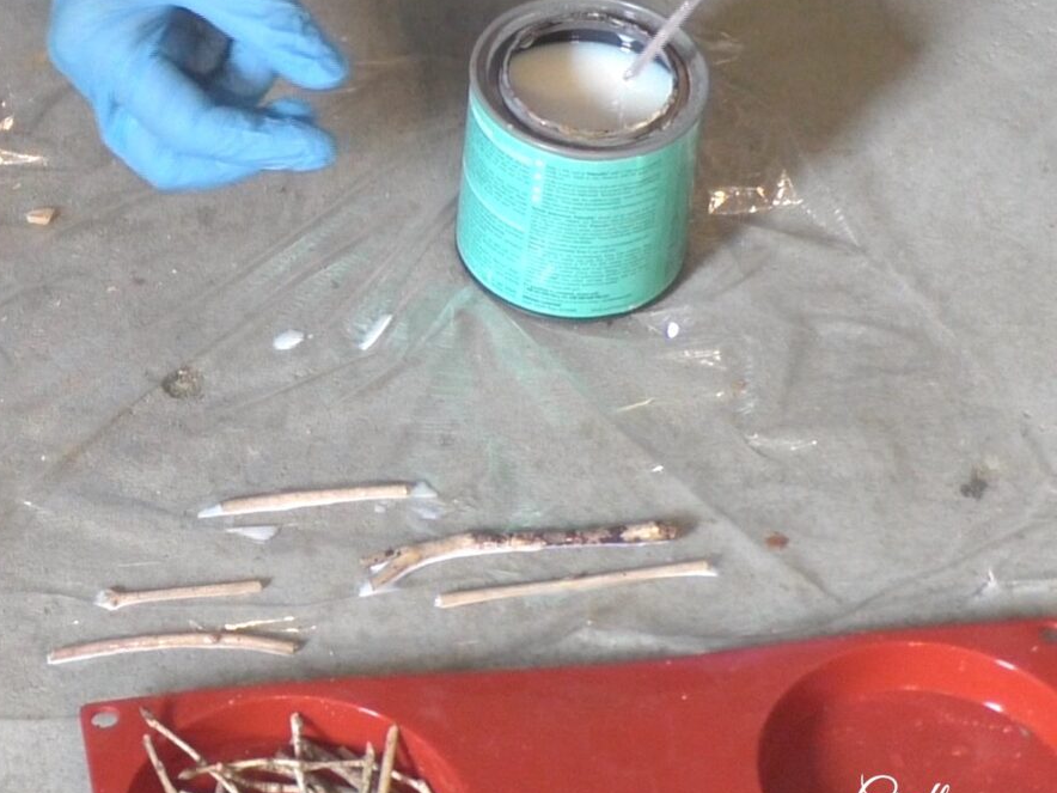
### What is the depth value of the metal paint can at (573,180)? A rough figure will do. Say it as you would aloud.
Eighty-nine centimetres.

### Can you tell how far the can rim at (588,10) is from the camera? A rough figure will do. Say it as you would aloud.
Ninety-three centimetres.

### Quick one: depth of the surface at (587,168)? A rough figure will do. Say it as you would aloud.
Eighty-nine centimetres.

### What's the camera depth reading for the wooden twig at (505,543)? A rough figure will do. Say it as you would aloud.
Eighty-eight centimetres.

